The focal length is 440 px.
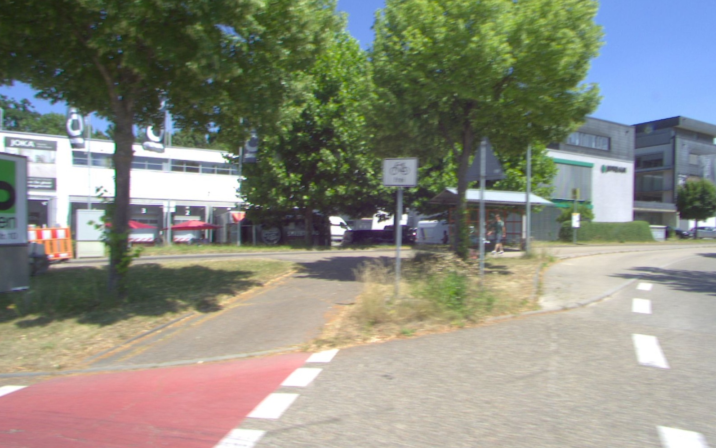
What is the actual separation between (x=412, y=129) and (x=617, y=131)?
232 ft

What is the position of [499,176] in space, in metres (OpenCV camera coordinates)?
(2.40, -0.77, 7.36)

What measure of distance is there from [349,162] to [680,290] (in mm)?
12276

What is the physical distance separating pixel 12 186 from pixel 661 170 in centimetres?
9255

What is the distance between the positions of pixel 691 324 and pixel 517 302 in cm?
253

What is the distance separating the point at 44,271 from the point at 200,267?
374cm

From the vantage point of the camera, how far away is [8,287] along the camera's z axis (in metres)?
7.24

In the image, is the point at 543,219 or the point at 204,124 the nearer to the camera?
the point at 204,124

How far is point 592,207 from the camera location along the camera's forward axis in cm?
3608

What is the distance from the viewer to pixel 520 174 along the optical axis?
21.8m

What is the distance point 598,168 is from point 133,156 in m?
37.9

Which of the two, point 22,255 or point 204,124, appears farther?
point 204,124

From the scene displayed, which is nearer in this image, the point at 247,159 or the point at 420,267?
the point at 420,267

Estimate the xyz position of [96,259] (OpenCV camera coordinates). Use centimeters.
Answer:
(-827, 109, 1434)

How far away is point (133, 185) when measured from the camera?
317 inches

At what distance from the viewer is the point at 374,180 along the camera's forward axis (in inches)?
757

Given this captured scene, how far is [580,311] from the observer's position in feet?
23.1

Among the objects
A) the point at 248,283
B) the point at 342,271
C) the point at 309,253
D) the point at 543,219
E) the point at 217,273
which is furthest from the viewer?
the point at 543,219

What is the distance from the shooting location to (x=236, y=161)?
22.1 m

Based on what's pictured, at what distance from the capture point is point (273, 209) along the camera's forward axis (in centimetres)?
2138

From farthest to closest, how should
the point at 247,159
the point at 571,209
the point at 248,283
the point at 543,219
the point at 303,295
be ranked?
the point at 543,219 → the point at 571,209 → the point at 247,159 → the point at 248,283 → the point at 303,295

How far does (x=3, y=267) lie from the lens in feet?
23.5

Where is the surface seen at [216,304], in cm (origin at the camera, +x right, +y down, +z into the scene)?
(-253, 139, 803)
